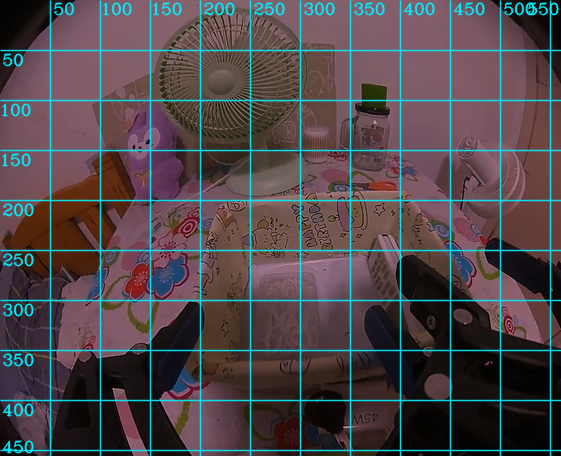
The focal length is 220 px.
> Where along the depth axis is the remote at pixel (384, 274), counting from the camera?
Approximately 201 millimetres
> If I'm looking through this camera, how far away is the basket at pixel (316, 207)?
Approximately 204 millimetres
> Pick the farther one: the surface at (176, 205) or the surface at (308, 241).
The surface at (176, 205)
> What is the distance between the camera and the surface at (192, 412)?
Approximately 149 millimetres
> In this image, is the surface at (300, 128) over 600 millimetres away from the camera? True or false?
False
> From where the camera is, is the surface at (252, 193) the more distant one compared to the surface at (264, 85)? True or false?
True
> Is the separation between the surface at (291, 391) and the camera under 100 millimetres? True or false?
False
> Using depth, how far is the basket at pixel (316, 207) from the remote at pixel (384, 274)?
Approximately 97 millimetres
